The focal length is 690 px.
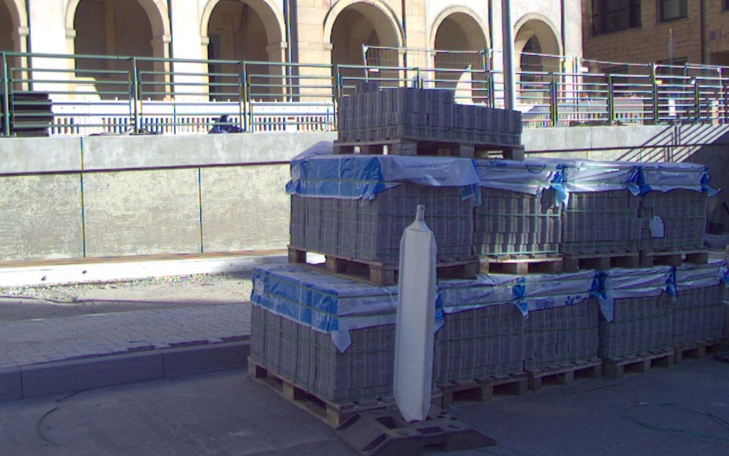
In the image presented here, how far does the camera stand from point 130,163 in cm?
1057

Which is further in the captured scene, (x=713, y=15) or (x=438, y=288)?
(x=713, y=15)

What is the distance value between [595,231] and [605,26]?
3480cm

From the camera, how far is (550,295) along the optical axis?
5387mm

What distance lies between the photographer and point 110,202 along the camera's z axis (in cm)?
1041

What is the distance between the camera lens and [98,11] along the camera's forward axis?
1753 cm

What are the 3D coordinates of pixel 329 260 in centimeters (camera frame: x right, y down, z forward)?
(-25, 21, 484)

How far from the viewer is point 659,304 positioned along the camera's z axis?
20.2ft

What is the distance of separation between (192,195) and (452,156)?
7373 millimetres

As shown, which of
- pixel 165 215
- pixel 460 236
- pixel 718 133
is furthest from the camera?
pixel 718 133

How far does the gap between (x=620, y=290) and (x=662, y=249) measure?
72cm

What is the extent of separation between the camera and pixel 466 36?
74.0ft

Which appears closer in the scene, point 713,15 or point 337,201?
point 337,201

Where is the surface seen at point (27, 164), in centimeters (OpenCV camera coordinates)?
(-492, -88, 947)

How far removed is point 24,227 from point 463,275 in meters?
7.40

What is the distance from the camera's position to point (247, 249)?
11.5 meters

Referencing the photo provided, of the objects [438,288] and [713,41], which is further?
[713,41]

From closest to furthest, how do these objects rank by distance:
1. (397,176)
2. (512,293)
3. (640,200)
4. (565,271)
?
1. (397,176)
2. (512,293)
3. (565,271)
4. (640,200)

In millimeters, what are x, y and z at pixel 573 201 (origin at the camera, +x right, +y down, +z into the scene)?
(1545, -204, 5534)

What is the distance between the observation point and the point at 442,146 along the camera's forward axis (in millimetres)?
5078

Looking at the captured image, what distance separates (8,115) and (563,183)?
7791 mm

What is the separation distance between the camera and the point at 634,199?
5904 millimetres

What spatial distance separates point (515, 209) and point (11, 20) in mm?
12947
